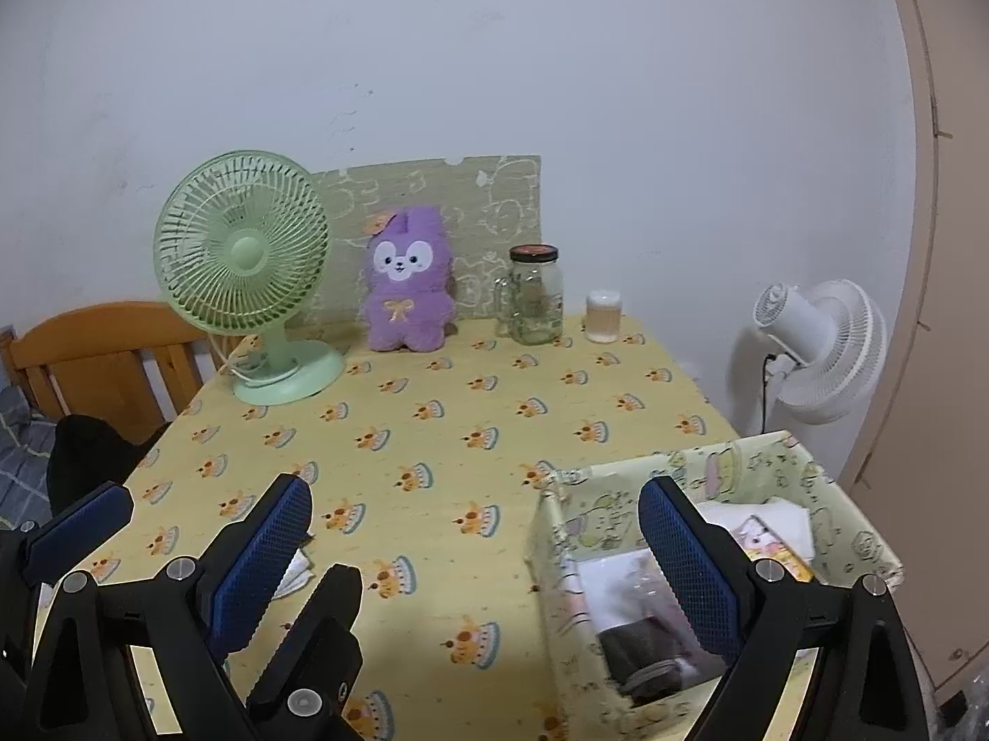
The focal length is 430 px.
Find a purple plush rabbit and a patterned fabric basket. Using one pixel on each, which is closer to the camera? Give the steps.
Purple plush rabbit: at (405, 282), depth ≈ 61.0 cm
Patterned fabric basket: at (616, 474), depth ≈ 24.3 cm
Compare the depths: 24.3 < 61.0
Closer to the camera: patterned fabric basket
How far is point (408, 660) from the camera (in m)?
0.226
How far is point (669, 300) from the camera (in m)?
0.745
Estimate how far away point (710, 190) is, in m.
0.651
